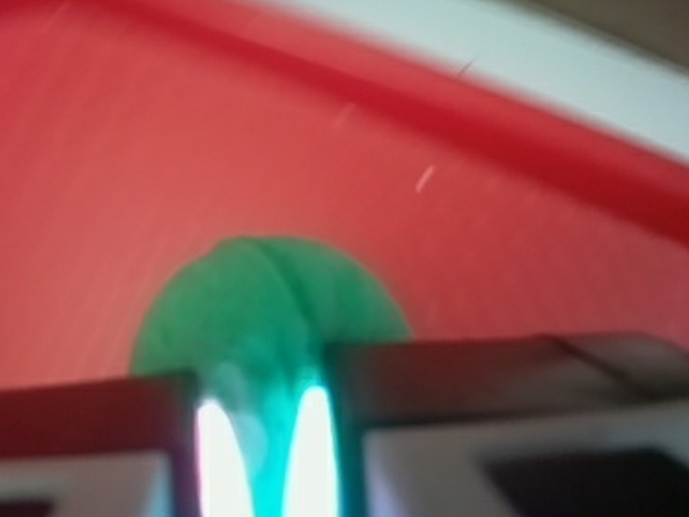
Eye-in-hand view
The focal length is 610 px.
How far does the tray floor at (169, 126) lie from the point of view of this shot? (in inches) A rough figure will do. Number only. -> 7
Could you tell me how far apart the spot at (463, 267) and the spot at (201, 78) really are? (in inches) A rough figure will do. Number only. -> 4
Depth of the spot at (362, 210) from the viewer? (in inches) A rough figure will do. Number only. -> 7
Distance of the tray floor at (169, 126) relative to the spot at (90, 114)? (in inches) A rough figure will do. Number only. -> 1
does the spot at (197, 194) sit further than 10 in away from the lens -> nope
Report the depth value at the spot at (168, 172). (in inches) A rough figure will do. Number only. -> 7
